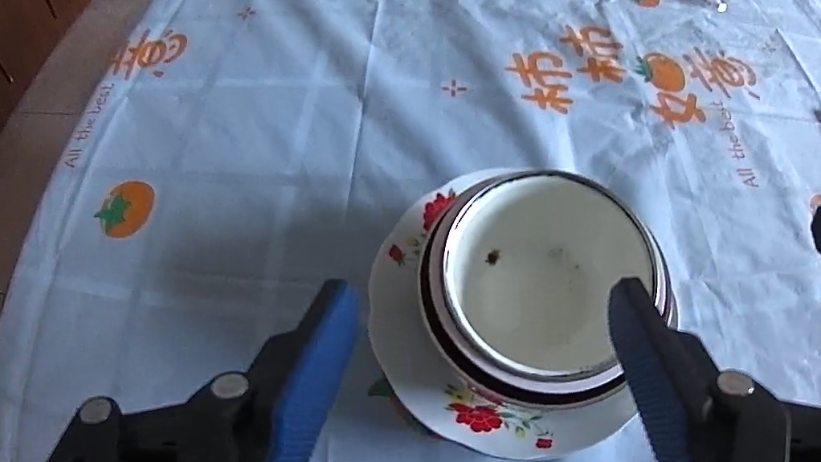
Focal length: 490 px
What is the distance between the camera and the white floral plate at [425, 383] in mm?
229 millimetres
